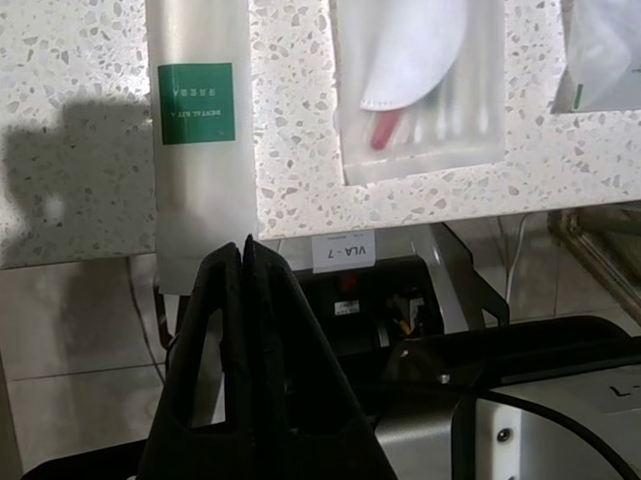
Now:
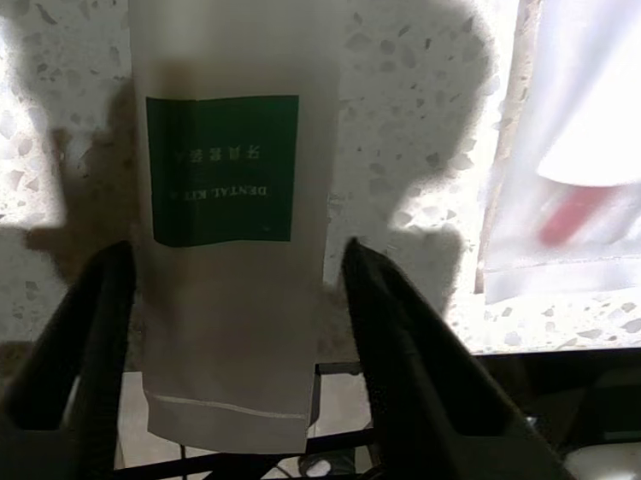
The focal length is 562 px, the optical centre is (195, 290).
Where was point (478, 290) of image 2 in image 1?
[346, 183]
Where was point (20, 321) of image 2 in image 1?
[77, 215]
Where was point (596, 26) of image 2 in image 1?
[367, 30]
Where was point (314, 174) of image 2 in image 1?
[244, 111]
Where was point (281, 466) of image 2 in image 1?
hidden
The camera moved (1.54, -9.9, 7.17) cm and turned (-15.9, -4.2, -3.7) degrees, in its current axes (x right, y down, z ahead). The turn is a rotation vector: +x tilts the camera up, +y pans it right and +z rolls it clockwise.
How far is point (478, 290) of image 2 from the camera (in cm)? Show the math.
Same point in image 1: (346, 183)
Lens distortion: small
Without the rotation = (346, 183) rotated by (15.9, 4.2, 3.7) degrees = (422, 16)
Disparity in y = 16 - 290 = -274 px
Pixels from centre = 16 - 290 = -274 px
Depth = (focal length · move down - pixels from centre · move ahead) / disparity = (562 · (-9.9) - (-274) · 7.17) / (-274) = (-5563.8 - (-1964.58)) / (-274) = -3599.22 / (-274) = 13.1 cm
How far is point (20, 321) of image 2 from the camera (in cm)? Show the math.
Same point in image 1: (77, 215)
Lens distortion: small
Without the rotation = (77, 215) rotated by (15.9, 4.2, 3.7) degrees = (123, 41)
Disparity in y = 41 - 321 = -280 px
Pixels from centre = 41 - 290 = -249 px
Depth = (focal length · move down - pixels from centre · move ahead) / disparity = (562 · (-9.9) - (-249) · 7.17) / (-280) = (-5563.8 - (-1785.33)) / (-280) = -3778.47 / (-280) = 13.5 cm
